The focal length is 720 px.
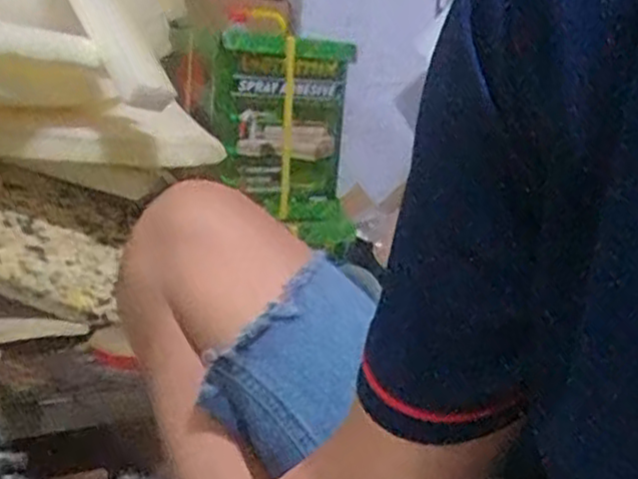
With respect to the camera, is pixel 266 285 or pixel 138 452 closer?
pixel 266 285

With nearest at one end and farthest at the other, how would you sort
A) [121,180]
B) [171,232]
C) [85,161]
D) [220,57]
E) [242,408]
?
[242,408], [171,232], [85,161], [121,180], [220,57]

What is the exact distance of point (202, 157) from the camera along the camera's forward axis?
3.339 feet

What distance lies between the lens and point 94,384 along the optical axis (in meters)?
0.823

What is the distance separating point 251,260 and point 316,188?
726 millimetres

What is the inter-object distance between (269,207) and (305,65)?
9.41 inches

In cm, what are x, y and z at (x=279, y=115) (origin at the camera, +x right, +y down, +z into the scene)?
(-6.5, -20.6, 120.2)

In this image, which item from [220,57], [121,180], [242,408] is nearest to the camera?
[242,408]

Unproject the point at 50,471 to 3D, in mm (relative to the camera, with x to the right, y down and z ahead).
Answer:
(-311, 269, 837)

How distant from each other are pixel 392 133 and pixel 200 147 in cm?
72.6

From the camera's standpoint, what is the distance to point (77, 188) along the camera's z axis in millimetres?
1001

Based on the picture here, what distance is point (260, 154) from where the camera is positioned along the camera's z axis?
116.7 centimetres

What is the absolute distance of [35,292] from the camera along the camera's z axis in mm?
890

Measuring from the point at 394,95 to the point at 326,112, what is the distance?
0.468 m

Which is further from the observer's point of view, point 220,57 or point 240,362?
point 220,57

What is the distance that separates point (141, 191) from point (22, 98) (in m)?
0.232

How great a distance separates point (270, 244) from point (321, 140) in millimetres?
714

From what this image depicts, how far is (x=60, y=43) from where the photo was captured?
0.863 meters

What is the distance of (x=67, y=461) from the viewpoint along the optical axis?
833 mm

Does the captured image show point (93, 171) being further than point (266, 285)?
Yes

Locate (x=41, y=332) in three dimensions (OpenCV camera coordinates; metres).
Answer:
(-0.336, 0.112, 0.872)

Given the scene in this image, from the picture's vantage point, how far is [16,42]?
2.725 feet

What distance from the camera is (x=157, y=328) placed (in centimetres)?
49.3
